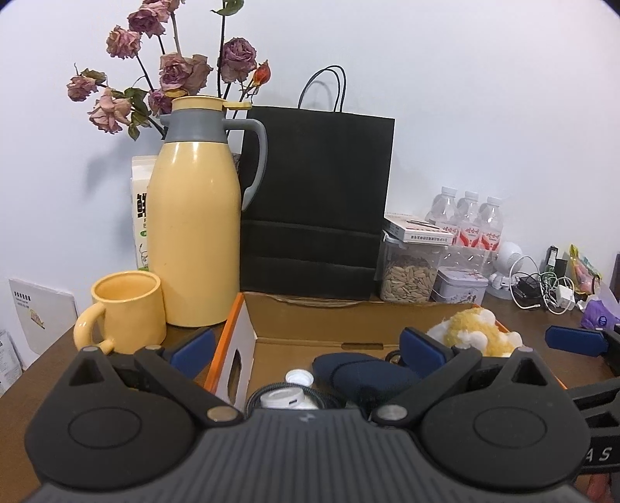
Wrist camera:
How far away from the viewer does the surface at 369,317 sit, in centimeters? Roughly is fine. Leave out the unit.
36
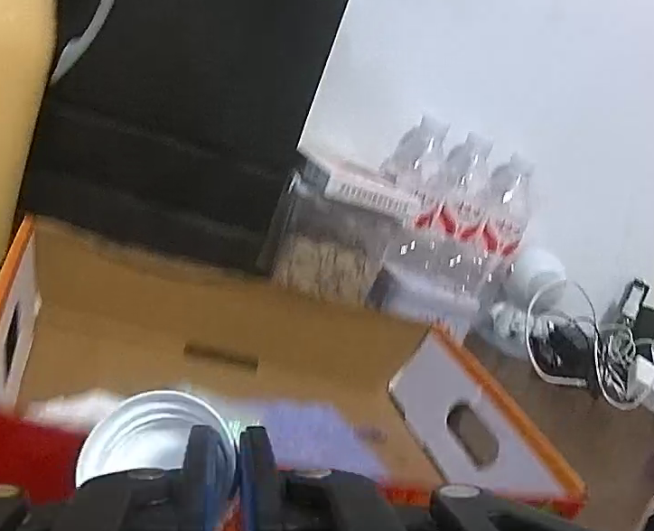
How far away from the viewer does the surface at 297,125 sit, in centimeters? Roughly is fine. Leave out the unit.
61
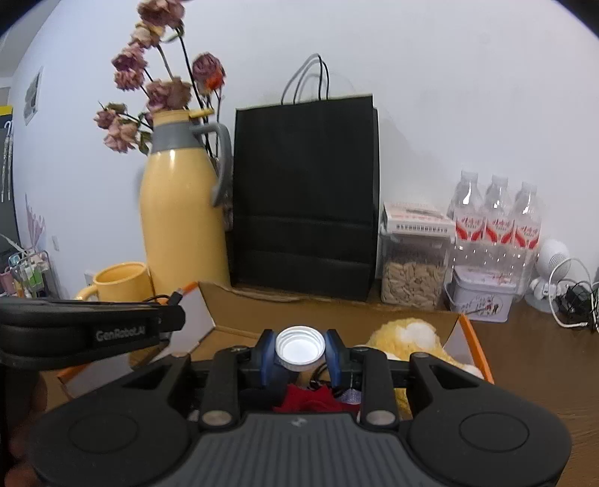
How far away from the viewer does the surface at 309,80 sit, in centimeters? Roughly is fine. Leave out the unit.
46
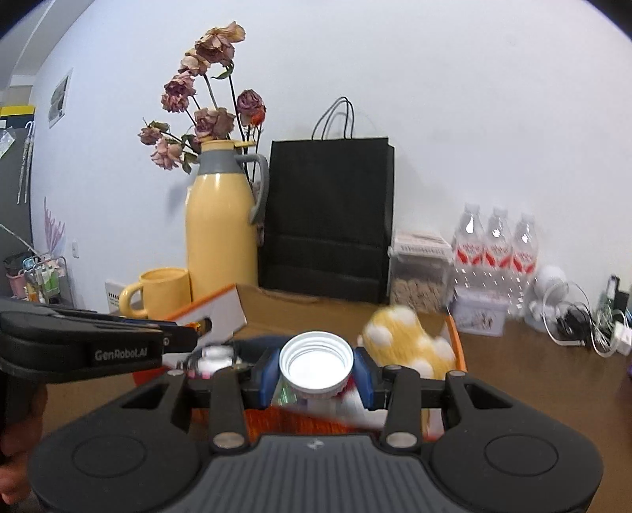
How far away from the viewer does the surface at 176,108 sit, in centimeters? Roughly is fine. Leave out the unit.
53
